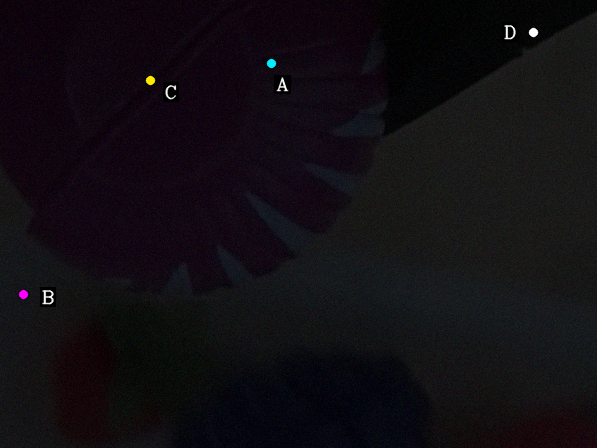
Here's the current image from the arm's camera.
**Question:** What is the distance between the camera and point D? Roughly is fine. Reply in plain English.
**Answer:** The distance between the lens and point D is 3 inches.

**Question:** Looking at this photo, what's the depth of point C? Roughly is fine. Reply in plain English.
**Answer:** Point C appears at a camera distance of 3 inches.

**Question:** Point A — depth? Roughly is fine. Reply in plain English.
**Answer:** The image puts point A at a depth of 3 inches.

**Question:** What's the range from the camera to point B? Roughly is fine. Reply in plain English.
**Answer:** The estimated depth of point B from the camera is 7 inches.

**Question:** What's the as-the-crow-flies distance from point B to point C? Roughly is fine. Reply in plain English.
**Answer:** The actual distance between point B and point C is close to 5 inches.

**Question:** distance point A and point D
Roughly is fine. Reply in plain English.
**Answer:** distance from point A to point D is roughly 1 inch

